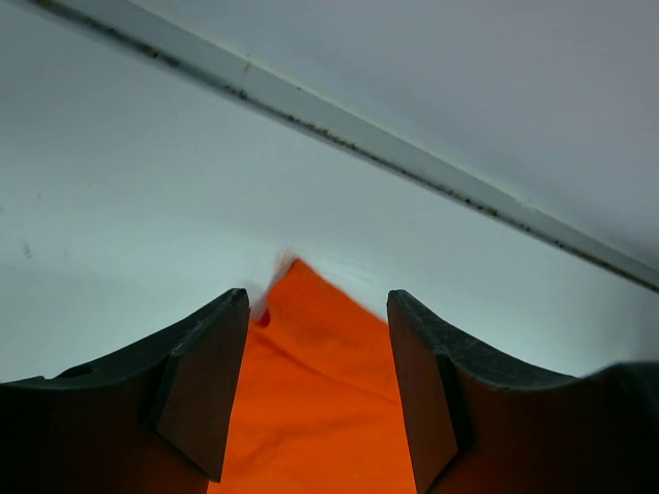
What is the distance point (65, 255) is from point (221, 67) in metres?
0.168

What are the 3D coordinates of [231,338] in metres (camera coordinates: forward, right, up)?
(0.124, -0.031, -0.026)

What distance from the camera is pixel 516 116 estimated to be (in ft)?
0.957

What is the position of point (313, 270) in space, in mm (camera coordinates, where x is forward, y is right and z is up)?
(320, -15, -14)

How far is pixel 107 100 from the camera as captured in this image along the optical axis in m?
0.253

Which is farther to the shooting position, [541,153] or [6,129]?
[541,153]

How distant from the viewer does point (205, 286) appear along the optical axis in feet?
0.930

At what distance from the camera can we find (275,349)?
0.305 meters

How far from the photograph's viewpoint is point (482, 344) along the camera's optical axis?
92 mm

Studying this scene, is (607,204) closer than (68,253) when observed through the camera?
No

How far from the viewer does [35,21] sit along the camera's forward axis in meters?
0.235

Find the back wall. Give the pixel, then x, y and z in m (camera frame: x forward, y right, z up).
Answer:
[463,83], at (0.268, 0.088, 0.113)

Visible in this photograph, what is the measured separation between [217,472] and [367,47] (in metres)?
0.245

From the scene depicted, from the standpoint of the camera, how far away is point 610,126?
0.274 metres

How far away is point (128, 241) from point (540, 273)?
41.5cm

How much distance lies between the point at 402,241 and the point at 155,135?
0.214m

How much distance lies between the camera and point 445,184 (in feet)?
1.327

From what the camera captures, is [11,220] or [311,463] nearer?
[11,220]
